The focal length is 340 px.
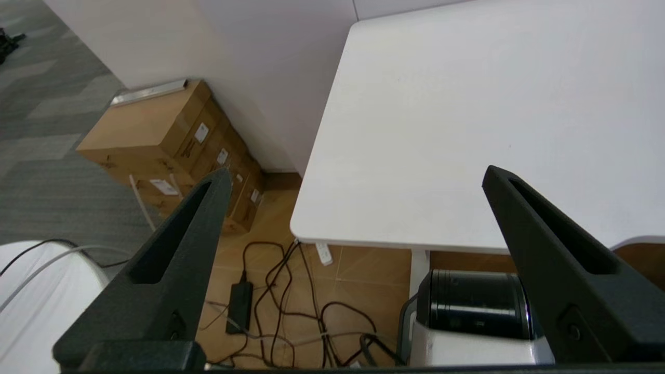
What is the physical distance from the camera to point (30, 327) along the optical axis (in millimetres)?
521

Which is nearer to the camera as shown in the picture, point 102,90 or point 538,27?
point 538,27

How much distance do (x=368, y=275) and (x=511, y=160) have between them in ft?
2.795

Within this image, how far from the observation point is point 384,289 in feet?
3.913

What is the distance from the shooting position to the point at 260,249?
1443mm

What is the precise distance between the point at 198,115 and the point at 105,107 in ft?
7.451

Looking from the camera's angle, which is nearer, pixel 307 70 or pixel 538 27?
pixel 538 27

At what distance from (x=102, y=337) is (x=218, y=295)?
1.431 metres

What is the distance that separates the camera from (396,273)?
1215 mm

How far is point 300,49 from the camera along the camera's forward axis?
0.925 m

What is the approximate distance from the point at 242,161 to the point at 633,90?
128.8cm

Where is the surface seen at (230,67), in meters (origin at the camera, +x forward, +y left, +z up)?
(1.113, 0.355, 0.414)

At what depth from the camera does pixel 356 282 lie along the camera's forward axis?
1.236 metres

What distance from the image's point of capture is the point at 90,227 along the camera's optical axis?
1.924 m

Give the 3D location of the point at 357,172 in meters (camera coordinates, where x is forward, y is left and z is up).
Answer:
(0.547, -0.032, 0.030)

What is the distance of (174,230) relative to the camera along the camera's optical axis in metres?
0.091

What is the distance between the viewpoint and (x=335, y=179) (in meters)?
0.552

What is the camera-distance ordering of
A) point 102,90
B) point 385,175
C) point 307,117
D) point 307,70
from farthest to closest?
point 102,90 > point 307,117 > point 307,70 > point 385,175

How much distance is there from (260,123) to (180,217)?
1.299 m

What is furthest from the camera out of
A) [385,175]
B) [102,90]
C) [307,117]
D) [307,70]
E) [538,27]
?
[102,90]

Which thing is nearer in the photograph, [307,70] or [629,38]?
[629,38]

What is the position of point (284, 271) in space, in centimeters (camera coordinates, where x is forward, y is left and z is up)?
(134.4, 21.0, -32.3)

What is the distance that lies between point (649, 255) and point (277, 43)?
0.895 metres
